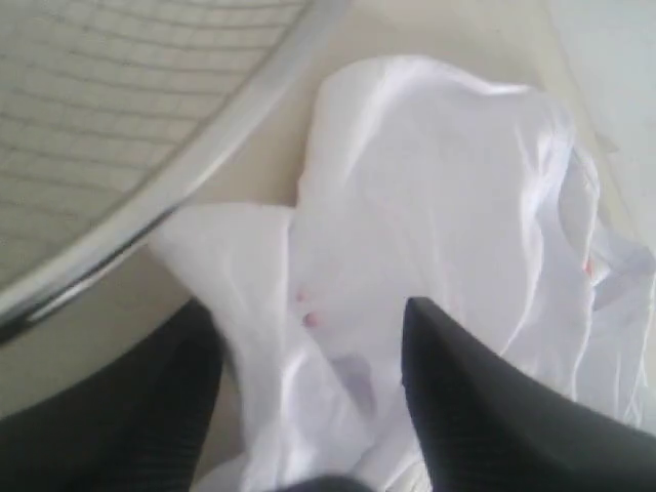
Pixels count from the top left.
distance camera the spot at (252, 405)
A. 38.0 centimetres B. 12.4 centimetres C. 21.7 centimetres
B. 12.4 centimetres
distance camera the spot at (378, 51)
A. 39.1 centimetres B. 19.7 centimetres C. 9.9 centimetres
B. 19.7 centimetres
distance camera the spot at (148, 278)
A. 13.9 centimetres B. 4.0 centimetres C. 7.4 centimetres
A. 13.9 centimetres
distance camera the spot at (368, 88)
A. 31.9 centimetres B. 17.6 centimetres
B. 17.6 centimetres
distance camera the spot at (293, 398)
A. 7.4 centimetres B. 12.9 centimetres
B. 12.9 centimetres
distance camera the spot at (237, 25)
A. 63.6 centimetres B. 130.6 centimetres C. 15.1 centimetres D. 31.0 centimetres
C. 15.1 centimetres
